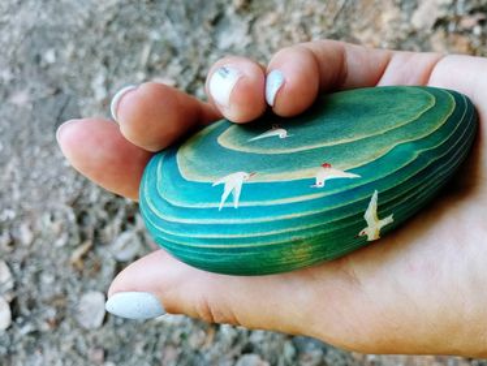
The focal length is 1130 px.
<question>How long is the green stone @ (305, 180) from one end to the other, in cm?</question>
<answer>9.0 cm.</answer>
